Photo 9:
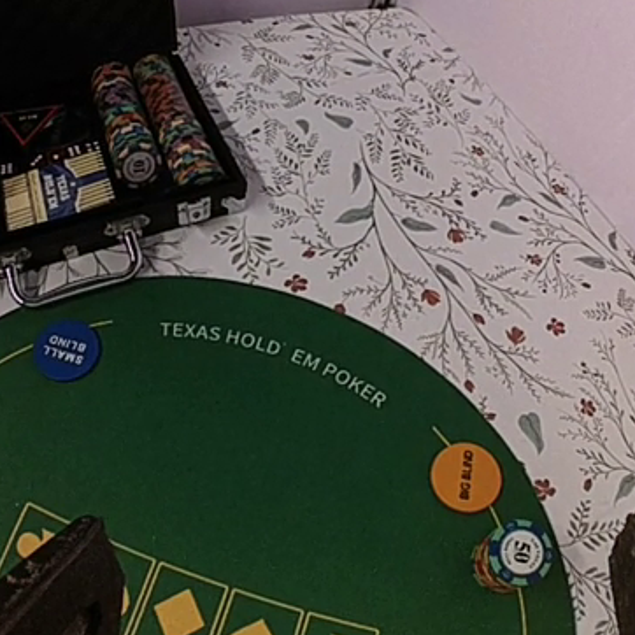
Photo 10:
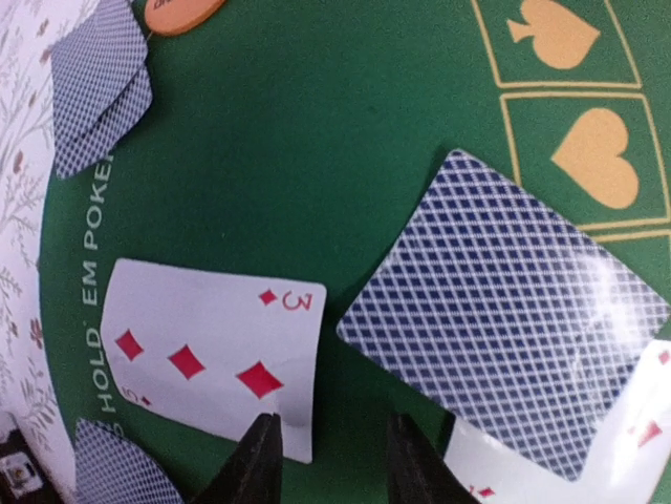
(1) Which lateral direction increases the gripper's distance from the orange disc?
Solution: right
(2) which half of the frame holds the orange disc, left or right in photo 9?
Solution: right
